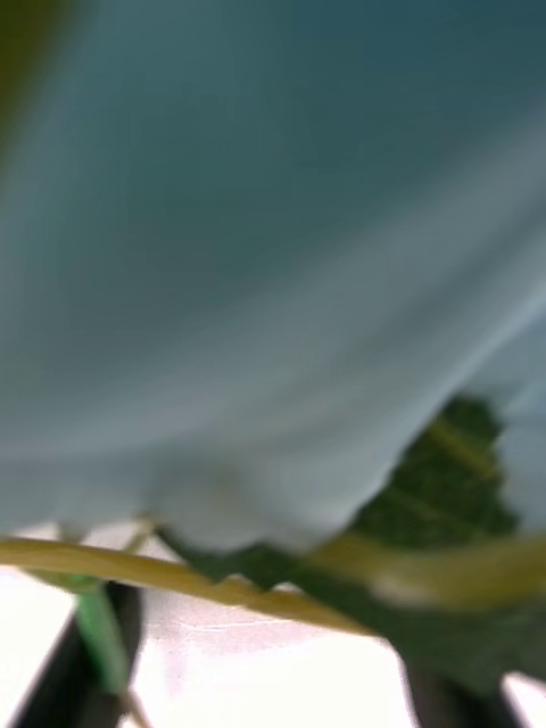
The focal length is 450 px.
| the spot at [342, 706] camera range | 13.1cm |
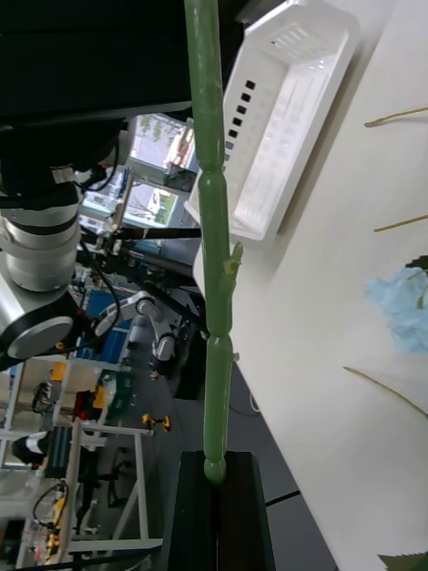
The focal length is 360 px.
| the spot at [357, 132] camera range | 50.3cm |
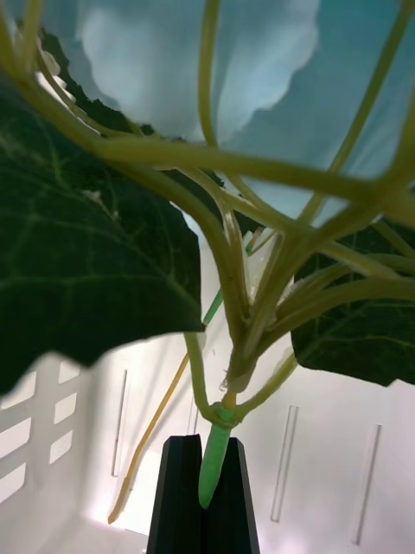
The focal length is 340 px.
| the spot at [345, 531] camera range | 19.9cm |
